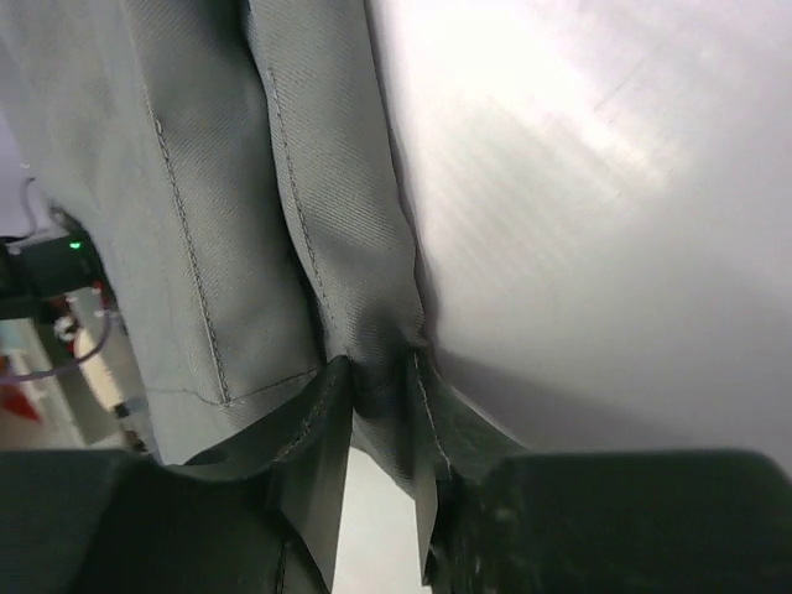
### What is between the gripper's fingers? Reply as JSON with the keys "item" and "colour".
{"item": "fabric", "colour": "grey"}

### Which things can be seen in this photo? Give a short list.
Stitched grey cloth, dark gripper fingers, pale smooth surface, blurred cables and background clutter

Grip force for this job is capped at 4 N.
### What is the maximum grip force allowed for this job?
4 N

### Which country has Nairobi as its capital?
Kenya

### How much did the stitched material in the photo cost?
Can't tell from the photo

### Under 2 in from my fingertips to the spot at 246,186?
no

